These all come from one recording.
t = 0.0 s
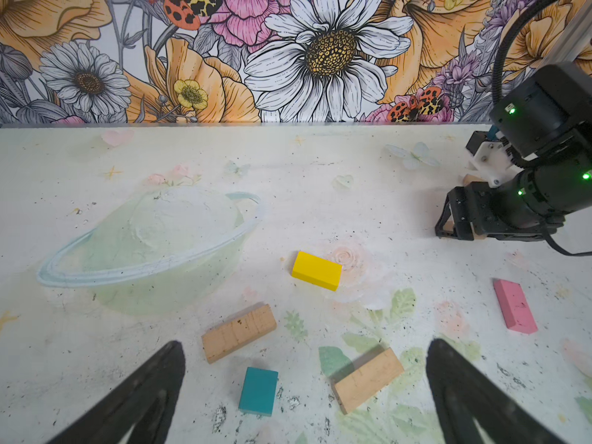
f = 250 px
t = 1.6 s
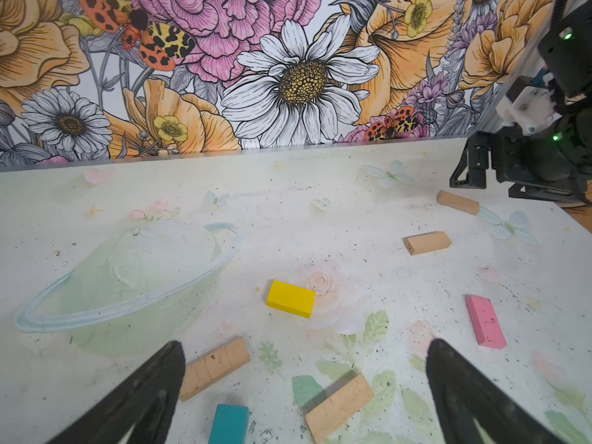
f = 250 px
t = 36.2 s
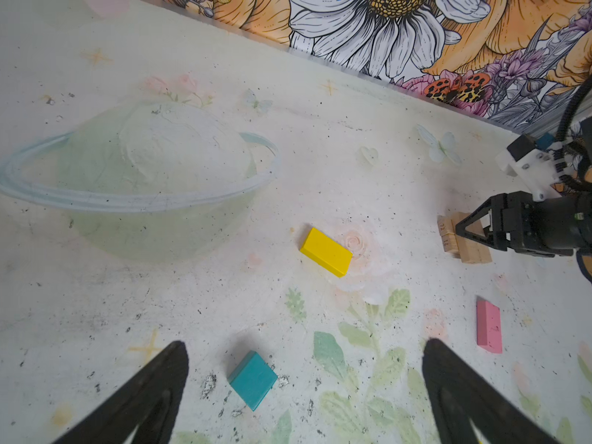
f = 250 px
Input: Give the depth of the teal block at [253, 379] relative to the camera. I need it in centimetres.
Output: about 21.4 cm
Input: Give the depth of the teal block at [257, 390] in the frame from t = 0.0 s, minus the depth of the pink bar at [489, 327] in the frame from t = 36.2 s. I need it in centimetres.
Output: -13.0 cm
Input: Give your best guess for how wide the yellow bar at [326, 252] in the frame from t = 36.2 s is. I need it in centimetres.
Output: about 3.4 cm
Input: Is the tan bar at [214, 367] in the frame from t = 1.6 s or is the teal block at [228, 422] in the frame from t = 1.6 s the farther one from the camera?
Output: the tan bar
